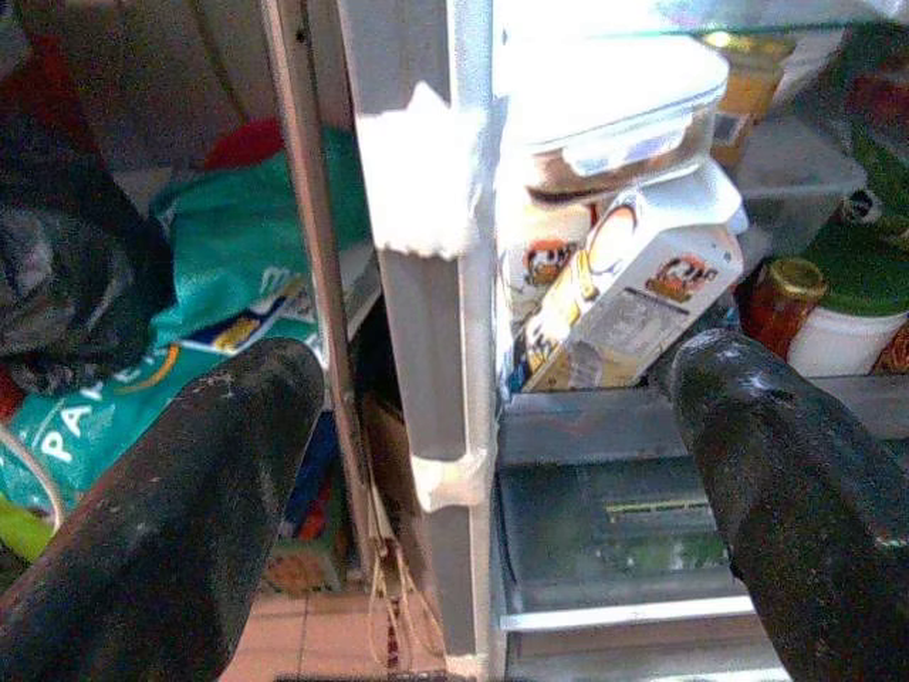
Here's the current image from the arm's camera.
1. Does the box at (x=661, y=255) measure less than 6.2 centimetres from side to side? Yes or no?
no
